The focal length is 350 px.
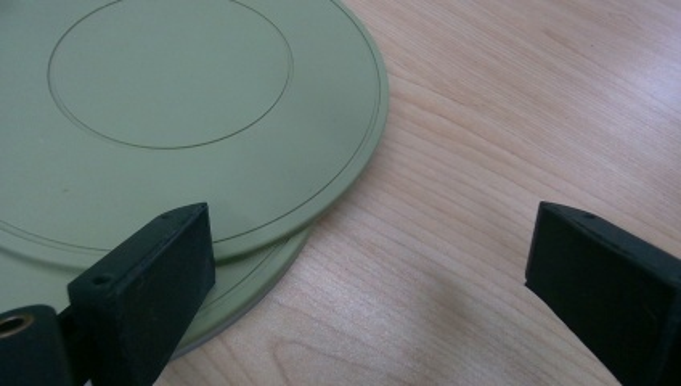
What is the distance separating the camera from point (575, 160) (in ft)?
0.522

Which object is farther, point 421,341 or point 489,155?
point 489,155

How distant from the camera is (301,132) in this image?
0.115m

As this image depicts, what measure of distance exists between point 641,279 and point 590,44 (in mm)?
203

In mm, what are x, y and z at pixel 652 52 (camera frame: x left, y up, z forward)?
(-191, 86, 212)

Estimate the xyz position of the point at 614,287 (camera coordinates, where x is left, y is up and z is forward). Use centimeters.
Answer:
(-5.2, -1.8, 6.6)

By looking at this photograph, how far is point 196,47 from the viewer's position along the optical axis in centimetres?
12.9

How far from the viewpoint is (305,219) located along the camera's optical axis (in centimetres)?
10.7

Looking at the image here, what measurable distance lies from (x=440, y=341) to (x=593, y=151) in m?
0.121

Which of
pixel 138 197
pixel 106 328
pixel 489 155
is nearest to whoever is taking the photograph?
pixel 106 328

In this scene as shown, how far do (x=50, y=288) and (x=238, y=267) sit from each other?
0.044 meters

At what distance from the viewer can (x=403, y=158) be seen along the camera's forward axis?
14.4cm

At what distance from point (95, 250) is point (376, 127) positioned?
0.091 m

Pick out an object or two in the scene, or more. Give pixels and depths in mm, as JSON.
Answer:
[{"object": "top plate", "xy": [175, 103], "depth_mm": 111}]

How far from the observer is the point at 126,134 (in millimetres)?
101

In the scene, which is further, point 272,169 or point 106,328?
point 272,169

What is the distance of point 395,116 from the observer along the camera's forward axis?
15.5cm

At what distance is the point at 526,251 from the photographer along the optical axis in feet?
0.435
